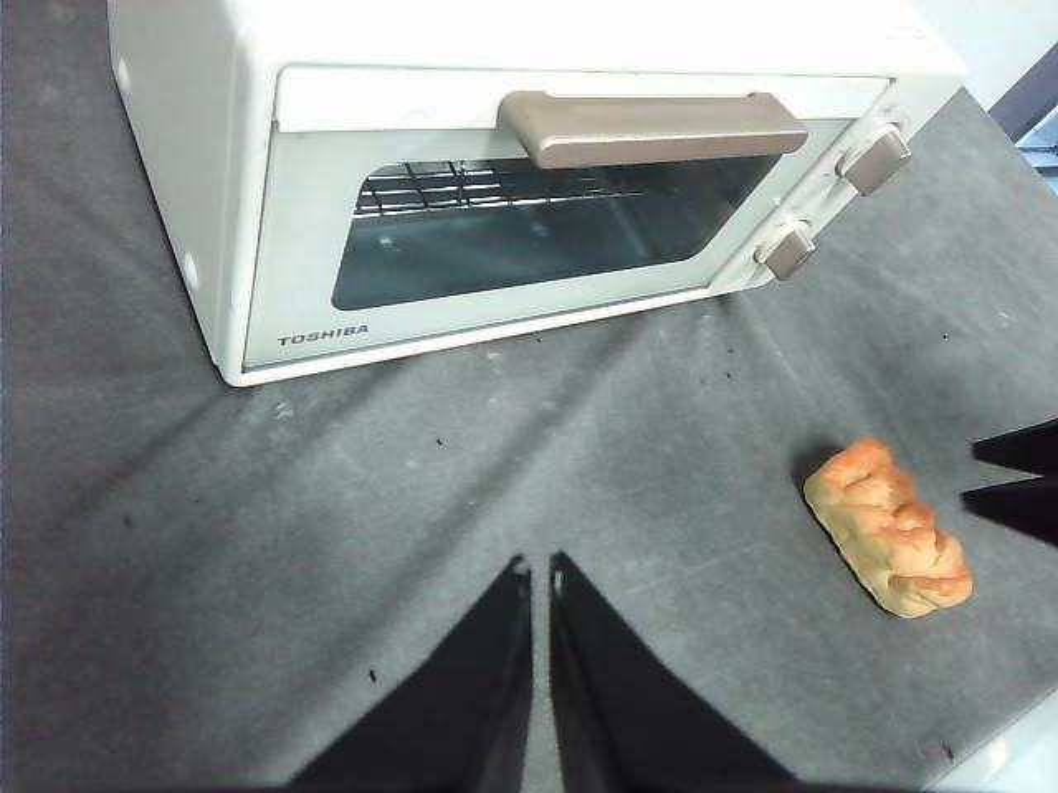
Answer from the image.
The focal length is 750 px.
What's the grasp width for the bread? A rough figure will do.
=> About 6 centimetres, judging by the image.
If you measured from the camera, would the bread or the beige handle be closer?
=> The beige handle is the nearer one.
